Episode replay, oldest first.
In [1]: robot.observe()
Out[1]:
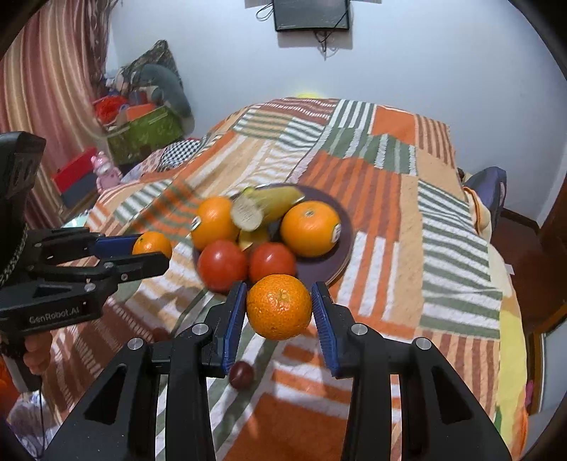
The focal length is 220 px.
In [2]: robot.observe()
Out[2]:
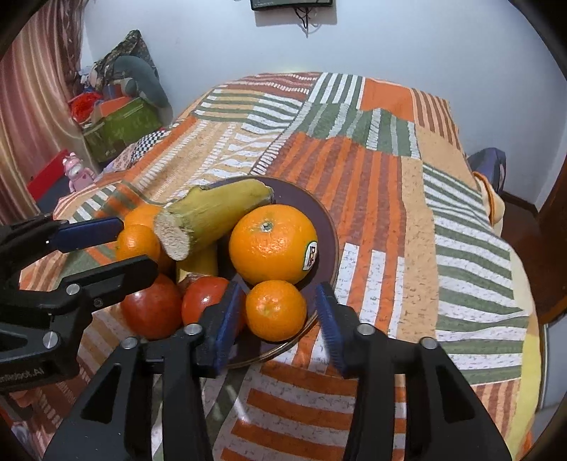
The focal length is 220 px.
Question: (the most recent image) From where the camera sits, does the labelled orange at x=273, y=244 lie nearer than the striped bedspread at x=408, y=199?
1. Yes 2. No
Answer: 1.

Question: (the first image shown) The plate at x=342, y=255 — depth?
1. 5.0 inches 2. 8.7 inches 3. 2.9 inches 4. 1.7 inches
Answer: 2.

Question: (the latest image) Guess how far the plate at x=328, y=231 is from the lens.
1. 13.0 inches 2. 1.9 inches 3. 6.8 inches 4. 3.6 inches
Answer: 3.

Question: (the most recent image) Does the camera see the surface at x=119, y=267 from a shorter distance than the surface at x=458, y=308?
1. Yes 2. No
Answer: 1.

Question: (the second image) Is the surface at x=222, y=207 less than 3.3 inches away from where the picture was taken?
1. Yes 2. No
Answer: 2.

